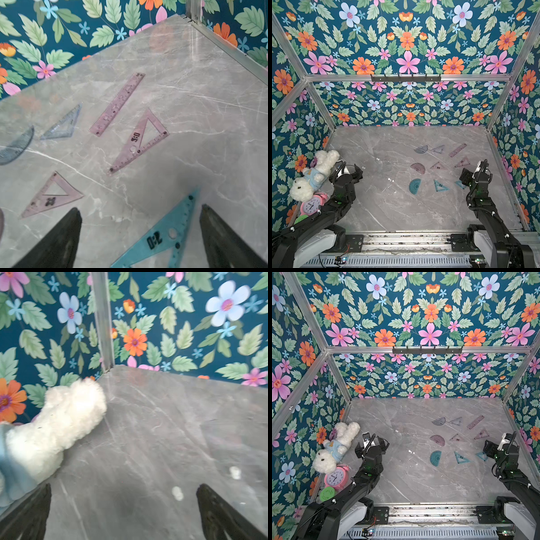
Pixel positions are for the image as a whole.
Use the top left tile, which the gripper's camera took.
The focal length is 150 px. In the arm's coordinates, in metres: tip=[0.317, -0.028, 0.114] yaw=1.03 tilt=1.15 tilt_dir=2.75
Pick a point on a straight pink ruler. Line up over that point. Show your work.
Straight pink ruler: at (116, 105)
Going straight down, the gripper lands at: (166, 233)
Error right in the picture: about -0.075 m
Error up in the picture: about 0.204 m
Picture right, in the arm's axes = (cos(yaw), sin(yaw)) = (cos(1.03), sin(1.03)) = (0.515, 0.857)
Picture up, in the arm's axes = (-sin(yaw), cos(yaw)) = (-0.857, 0.515)
Move = error right * picture right + error up * picture up = -0.075 * (0.515, 0.857) + 0.204 * (-0.857, 0.515) = (-0.213, 0.041) m
New position = tip + move = (0.317, -0.028) + (-0.213, 0.041) = (0.104, 0.013) m
Length of the move = sqrt((-0.213)^2 + 0.041^2) = 0.217 m
Lined up before moving (within 0.02 m)? 0.217 >= 0.02, so no
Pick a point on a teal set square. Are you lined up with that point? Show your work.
Teal set square: at (182, 215)
Going straight down, the gripper lands at: (166, 233)
Error right in the picture: about 0.021 m
Error up in the picture: about 0.016 m
Picture right, in the arm's axes = (cos(yaw), sin(yaw)) = (cos(1.03), sin(1.03)) = (0.515, 0.857)
Picture up, in the arm's axes = (-sin(yaw), cos(yaw)) = (-0.857, 0.515)
Move = error right * picture right + error up * picture up = 0.021 * (0.515, 0.857) + 0.016 * (-0.857, 0.515) = (-0.003, 0.026) m
New position = tip + move = (0.317, -0.028) + (-0.003, 0.026) = (0.314, -0.002) m
Length of the move = sqrt((-0.003)^2 + 0.026^2) = 0.026 m
Lined up (within 0.02 m)? 0.026 >= 0.02, so no
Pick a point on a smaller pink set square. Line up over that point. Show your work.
Smaller pink set square: at (50, 200)
Going straight down, the gripper lands at: (166, 233)
Error right in the picture: about -0.176 m
Error up in the picture: about 0.043 m
Picture right, in the arm's axes = (cos(yaw), sin(yaw)) = (cos(1.03), sin(1.03)) = (0.515, 0.857)
Picture up, in the arm's axes = (-sin(yaw), cos(yaw)) = (-0.857, 0.515)
Move = error right * picture right + error up * picture up = -0.176 * (0.515, 0.857) + 0.043 * (-0.857, 0.515) = (-0.127, -0.129) m
New position = tip + move = (0.317, -0.028) + (-0.127, -0.129) = (0.190, -0.157) m
Length of the move = sqrt((-0.127)^2 + (-0.129)^2) = 0.181 m
Lined up before moving (within 0.02 m)? 0.181 >= 0.02, so no
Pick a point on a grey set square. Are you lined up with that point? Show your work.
Grey set square: at (58, 134)
Going straight down, the gripper lands at: (166, 233)
Error right in the picture: about -0.202 m
Error up in the picture: about 0.166 m
Picture right, in the arm's axes = (cos(yaw), sin(yaw)) = (cos(1.03), sin(1.03)) = (0.515, 0.857)
Picture up, in the arm's axes = (-sin(yaw), cos(yaw)) = (-0.857, 0.515)
Move = error right * picture right + error up * picture up = -0.202 * (0.515, 0.857) + 0.166 * (-0.857, 0.515) = (-0.246, -0.088) m
New position = tip + move = (0.317, -0.028) + (-0.246, -0.088) = (0.071, -0.116) m
Length of the move = sqrt((-0.246)^2 + (-0.088)^2) = 0.261 m
Lined up (within 0.02 m)? 0.261 >= 0.02, so no
